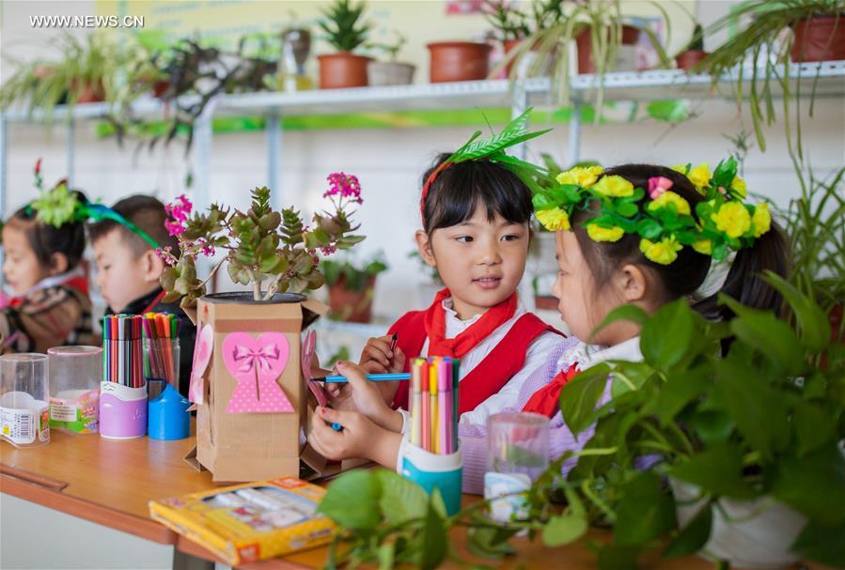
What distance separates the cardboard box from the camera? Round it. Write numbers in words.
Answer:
one hundred forty-five centimetres
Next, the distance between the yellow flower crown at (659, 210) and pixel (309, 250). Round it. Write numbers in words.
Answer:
forty centimetres
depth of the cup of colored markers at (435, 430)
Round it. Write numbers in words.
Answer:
one hundred thirty-five centimetres
